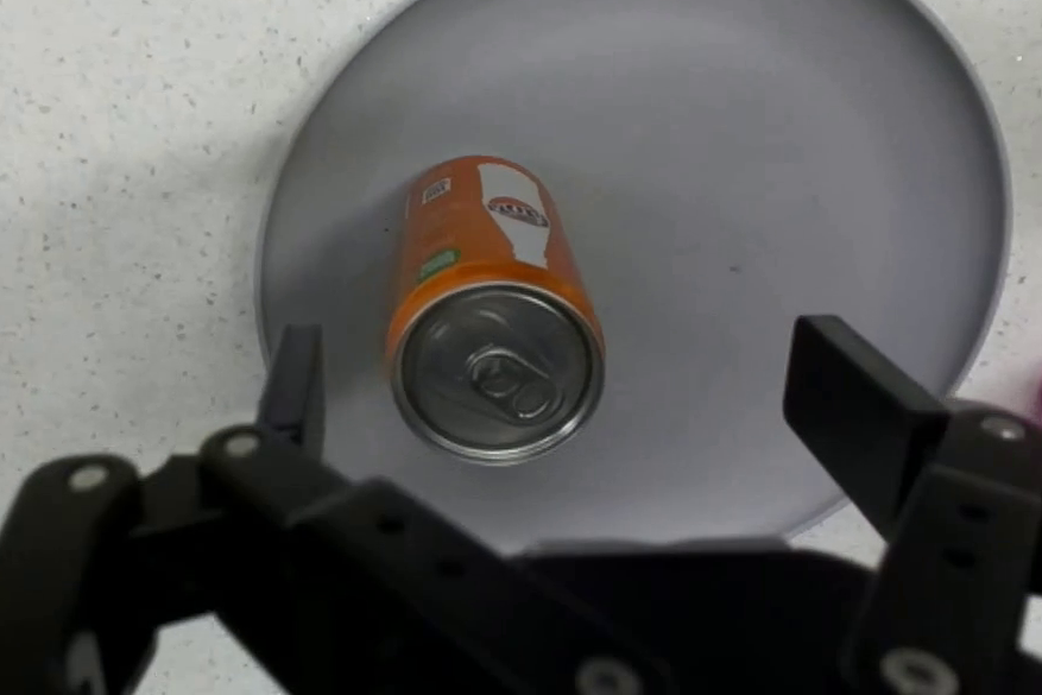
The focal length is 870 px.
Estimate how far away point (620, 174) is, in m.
0.30
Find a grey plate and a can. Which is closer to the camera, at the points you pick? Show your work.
Grey plate: pixel (673, 55), depth: about 28.8 cm
Can: pixel (493, 340), depth: about 21.5 cm
Comparison: 21.5 < 28.8
Closer: can
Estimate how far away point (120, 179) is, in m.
0.31
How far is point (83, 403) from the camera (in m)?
0.35
